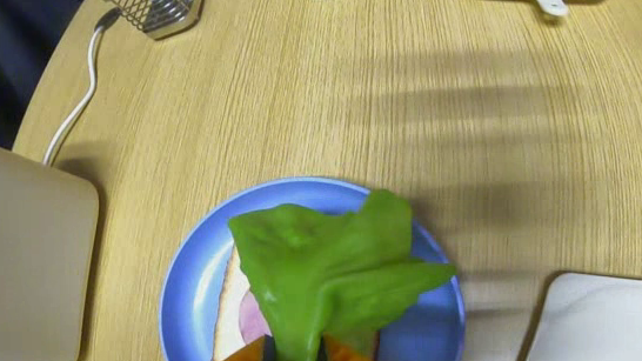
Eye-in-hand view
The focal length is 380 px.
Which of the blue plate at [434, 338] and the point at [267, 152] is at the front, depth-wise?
blue plate at [434, 338]
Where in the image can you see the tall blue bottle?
Tall blue bottle not visible
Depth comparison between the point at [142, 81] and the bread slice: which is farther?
point at [142, 81]
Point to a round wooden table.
[474, 101]
